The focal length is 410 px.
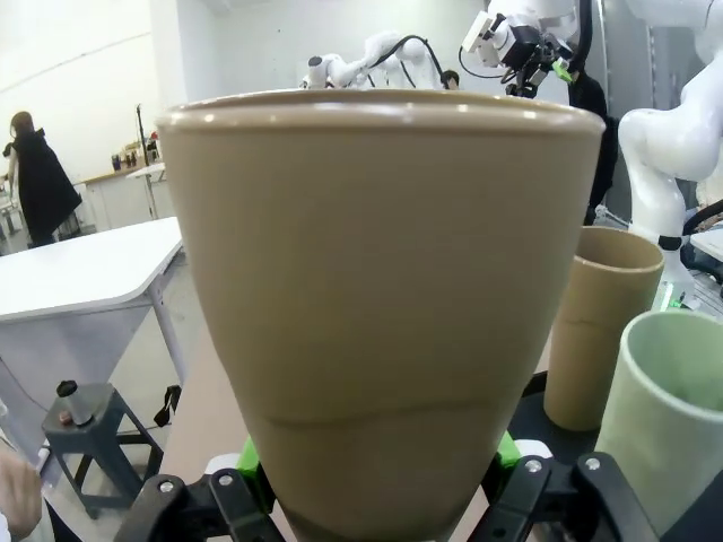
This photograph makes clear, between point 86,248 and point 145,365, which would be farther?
point 145,365

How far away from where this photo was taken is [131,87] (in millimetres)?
3719

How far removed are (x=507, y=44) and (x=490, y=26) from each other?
4.1 cm

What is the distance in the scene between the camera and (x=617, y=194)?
3.470m

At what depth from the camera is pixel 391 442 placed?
0.074 metres

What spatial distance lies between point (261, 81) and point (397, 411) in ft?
16.600

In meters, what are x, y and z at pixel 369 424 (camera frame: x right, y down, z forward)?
(0.002, 0.027, 0.071)

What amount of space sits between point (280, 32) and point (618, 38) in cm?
362.4

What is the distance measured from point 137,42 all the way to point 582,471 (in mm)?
5011

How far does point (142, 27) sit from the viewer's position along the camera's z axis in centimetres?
351.7

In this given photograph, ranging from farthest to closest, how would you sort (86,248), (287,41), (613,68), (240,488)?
(287,41), (613,68), (86,248), (240,488)

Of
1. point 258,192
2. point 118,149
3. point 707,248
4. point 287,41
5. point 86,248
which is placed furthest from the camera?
point 287,41

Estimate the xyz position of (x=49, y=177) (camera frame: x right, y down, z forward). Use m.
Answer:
(-2.632, -0.817, 2.724)

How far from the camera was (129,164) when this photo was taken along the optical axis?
359.5cm

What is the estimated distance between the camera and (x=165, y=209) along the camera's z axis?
331.9 cm

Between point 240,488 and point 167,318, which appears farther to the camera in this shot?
point 167,318

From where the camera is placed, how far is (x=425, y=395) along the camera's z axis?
68 millimetres

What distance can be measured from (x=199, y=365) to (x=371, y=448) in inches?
16.76

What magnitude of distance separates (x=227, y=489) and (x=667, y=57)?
363.8cm

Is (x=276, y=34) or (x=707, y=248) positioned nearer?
(x=707, y=248)

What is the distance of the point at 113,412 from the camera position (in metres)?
1.088

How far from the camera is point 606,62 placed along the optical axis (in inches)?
115.34

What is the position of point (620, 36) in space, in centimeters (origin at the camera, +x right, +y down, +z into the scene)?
(230.5, -208.2, 263.2)
